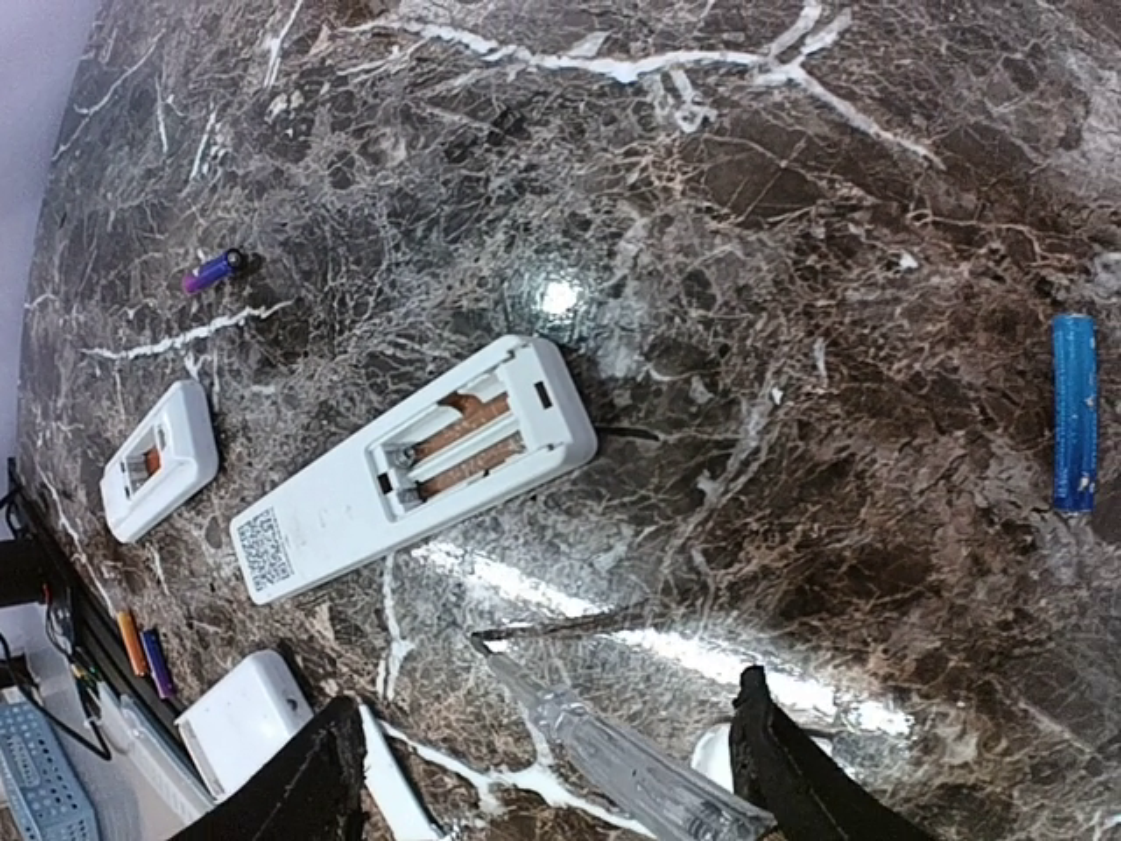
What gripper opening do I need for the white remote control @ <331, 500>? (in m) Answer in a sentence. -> The breadth of the white remote control @ <331, 500> is about 0.036 m.
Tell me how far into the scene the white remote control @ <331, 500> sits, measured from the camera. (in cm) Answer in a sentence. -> The white remote control @ <331, 500> sits 17.7 cm from the camera.
